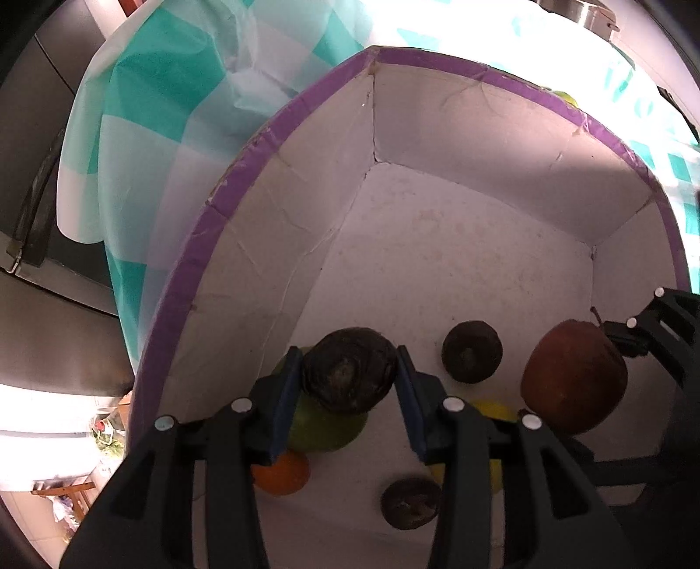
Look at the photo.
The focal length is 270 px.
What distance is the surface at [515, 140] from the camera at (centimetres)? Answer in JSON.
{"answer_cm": 15.0}
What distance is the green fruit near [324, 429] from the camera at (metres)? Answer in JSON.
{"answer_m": 0.122}
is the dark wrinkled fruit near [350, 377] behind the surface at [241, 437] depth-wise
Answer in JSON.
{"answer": true}
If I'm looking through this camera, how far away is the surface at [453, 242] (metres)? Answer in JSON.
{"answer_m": 0.199}
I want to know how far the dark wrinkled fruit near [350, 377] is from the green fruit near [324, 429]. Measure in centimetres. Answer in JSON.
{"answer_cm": 4.2}
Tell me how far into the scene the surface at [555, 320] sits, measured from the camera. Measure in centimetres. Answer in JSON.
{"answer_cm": 17.1}
